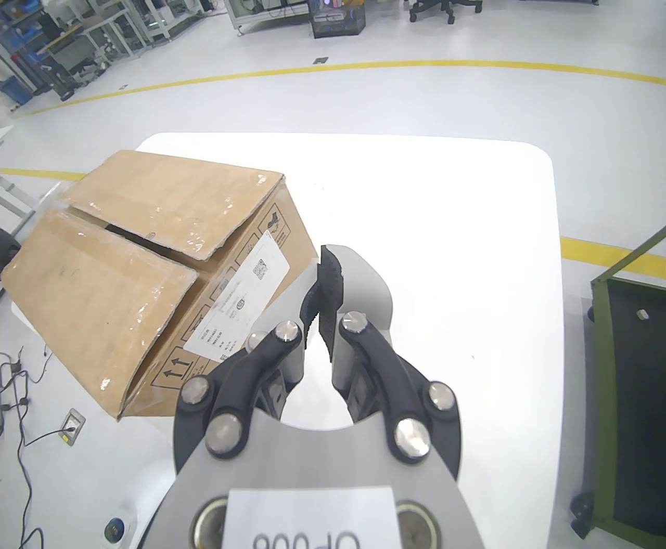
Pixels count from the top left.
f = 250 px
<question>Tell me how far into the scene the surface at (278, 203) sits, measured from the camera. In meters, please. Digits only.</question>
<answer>0.261</answer>
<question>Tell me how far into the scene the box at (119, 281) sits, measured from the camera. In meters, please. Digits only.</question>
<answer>0.217</answer>
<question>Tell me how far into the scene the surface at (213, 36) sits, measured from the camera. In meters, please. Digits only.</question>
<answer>2.991</answer>
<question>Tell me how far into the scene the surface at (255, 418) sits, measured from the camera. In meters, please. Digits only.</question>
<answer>0.061</answer>
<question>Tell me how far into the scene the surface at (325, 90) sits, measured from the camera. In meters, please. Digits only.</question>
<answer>1.779</answer>
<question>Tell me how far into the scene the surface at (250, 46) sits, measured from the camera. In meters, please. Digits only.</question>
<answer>2.542</answer>
